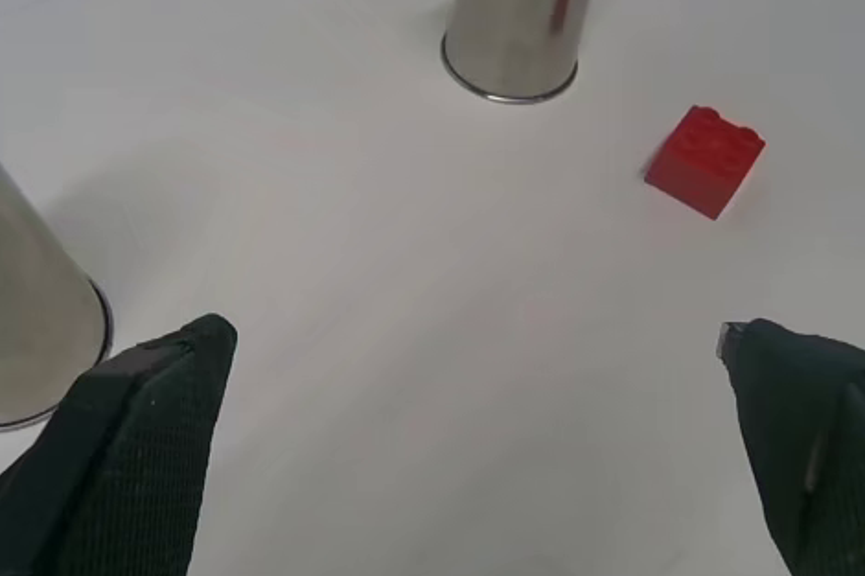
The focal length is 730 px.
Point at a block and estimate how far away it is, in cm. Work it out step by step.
Location: (705, 161)
Edges: (679, 200), (726, 120)
Apparent size = √((726 - 679)² + (200 - 120)²) = 93 px
Physical size ≈ 3.5 cm
Depth = focal length · physical size / apparent size = 730 · 3.5 / 93 = 27.5 cm
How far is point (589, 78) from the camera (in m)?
0.313
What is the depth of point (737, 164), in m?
0.264
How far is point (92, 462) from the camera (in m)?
0.063
